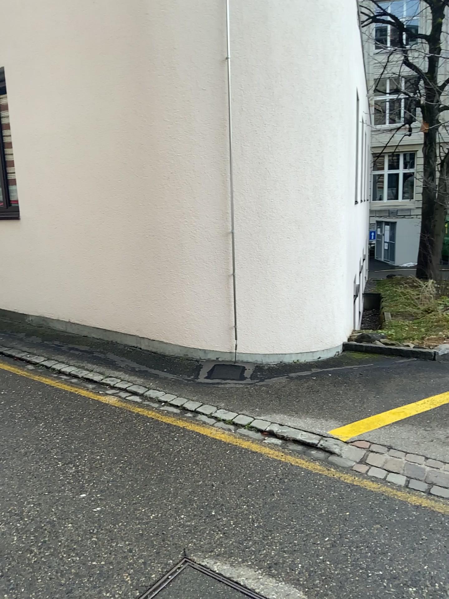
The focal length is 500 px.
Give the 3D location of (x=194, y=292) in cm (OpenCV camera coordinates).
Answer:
(-29, 0, 483)

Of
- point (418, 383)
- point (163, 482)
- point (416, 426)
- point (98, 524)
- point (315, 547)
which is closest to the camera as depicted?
point (315, 547)

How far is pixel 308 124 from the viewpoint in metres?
4.78

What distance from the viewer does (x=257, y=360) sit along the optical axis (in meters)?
4.95

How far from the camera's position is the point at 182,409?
3885mm

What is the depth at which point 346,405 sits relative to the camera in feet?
12.9

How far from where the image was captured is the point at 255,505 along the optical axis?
8.63ft

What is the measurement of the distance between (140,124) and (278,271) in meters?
1.92

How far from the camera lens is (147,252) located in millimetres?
4934

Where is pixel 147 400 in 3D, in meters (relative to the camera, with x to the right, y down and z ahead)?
(-0.63, 0.88, 4.08)

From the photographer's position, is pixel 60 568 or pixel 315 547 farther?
pixel 315 547

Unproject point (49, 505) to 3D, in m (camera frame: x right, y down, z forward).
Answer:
(-0.91, 1.11, 2.61)

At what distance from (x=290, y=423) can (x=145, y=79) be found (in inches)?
130

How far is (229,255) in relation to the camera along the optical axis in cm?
471

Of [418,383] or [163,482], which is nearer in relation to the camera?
[163,482]

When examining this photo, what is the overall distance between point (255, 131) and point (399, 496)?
10.6ft

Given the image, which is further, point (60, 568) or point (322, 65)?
point (322, 65)

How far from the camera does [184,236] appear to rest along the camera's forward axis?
15.6 feet

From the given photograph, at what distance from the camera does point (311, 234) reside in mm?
4953

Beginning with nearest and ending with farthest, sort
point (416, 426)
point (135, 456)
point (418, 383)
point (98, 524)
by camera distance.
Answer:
point (98, 524) → point (135, 456) → point (416, 426) → point (418, 383)

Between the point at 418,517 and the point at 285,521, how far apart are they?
0.68 m

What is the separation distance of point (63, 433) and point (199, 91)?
3.09m

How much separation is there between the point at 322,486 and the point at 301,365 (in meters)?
2.18
